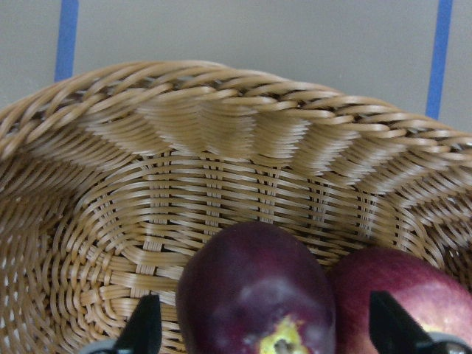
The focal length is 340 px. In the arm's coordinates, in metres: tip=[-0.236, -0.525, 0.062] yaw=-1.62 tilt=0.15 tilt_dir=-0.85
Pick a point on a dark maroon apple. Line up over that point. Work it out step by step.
Dark maroon apple: at (254, 294)
Where the gripper would land: (262, 300)
Error right in the picture: about -0.005 m
Error up in the picture: about 0.009 m
Picture right, in the arm's axes = (cos(yaw), sin(yaw)) = (cos(-1.62), sin(-1.62)) = (-0.049, -0.999)
Picture up, in the arm's axes = (-sin(yaw), cos(yaw)) = (0.999, -0.049)
Move = error right * picture right + error up * picture up = -0.005 * (-0.049, -0.999) + 0.009 * (0.999, -0.049) = (0.009, 0.005) m
Target = tip + move = (-0.236, -0.525) + (0.009, 0.005) = (-0.227, -0.520) m
Distance to move = sqrt(0.009^2 + 0.005^2) = 0.010 m
Lined up to begin with (within 0.02 m)? 0.010 < 0.02, so yes
